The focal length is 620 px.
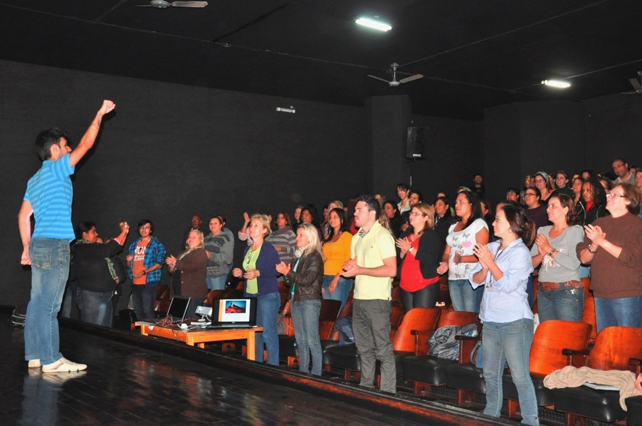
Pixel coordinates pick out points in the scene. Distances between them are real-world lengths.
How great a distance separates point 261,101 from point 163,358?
270 inches

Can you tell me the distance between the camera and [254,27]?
7406 mm

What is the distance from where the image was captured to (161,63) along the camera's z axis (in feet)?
29.2

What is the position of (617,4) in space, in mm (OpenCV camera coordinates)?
(3185, -2237, 6699)

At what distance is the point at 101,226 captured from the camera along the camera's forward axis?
30.8 feet

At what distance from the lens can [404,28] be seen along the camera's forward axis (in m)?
7.44

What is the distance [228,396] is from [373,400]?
2.83 ft

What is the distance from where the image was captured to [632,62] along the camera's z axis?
9070mm

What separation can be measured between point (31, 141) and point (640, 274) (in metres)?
7.92

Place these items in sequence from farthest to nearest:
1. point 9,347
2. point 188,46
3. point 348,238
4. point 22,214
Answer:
point 188,46 → point 348,238 → point 9,347 → point 22,214

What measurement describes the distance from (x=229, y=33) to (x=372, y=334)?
4.63 meters

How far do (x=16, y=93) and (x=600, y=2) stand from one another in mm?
7551

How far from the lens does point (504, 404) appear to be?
4.44 meters

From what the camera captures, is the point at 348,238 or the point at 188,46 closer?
the point at 348,238

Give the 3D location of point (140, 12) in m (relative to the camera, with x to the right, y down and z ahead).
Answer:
(-1.99, -2.22, 6.91)

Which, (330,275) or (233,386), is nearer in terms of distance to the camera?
(233,386)

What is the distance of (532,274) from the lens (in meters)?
5.90

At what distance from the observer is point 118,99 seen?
9.56 metres

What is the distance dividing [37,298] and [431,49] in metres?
6.03

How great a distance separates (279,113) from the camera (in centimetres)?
1100

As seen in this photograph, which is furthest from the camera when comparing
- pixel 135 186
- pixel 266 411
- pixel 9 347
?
pixel 135 186

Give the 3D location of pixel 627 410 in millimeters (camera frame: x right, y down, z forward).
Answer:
(1707, 1099, 3480)

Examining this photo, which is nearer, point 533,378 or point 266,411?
point 266,411
